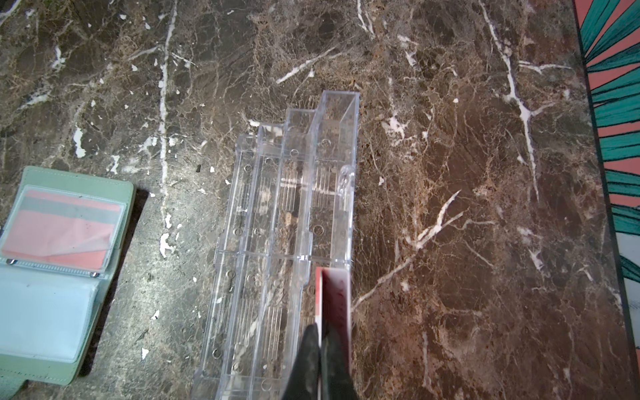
Q1. Roughly how far is the credit cards near (62, 230) from the card holder near (74, 180) in the actual scene?
A1. As the crow flies, the credit cards near (62, 230) to the card holder near (74, 180) is 4.4 cm.

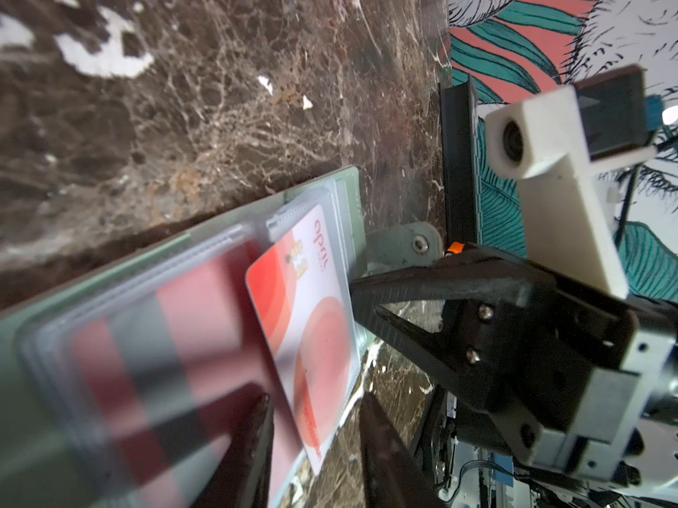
Q2. Roughly how far is point (176, 296) from the striped card near (143, 352) in the actual scene?
A2. As the crow flies, point (176, 296) to the striped card near (143, 352) is 1.4 cm.

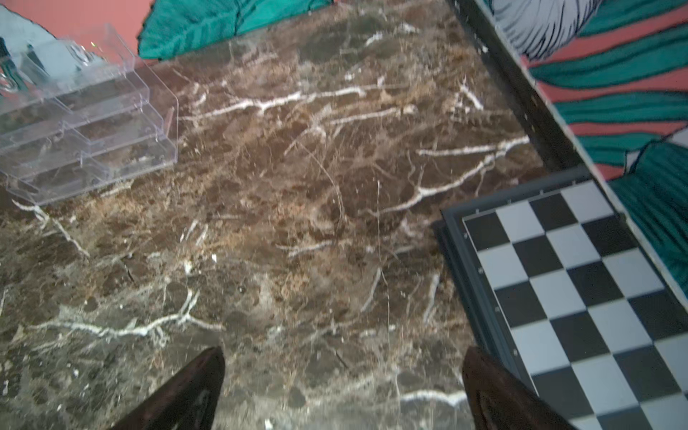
Q3. Roughly how far is the black-and-white checkered board near (581, 290) from point (58, 267) in the actual scene?
A3. As the crow flies, the black-and-white checkered board near (581, 290) to point (58, 267) is 52.2 cm.

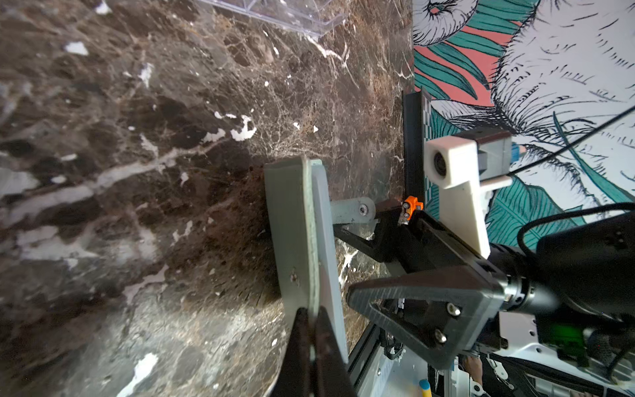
Q4. Roughly how far is point (270, 307) from point (307, 98) in the actual scene?
A4. As the crow flies, point (270, 307) to point (307, 98) is 16.8 cm.

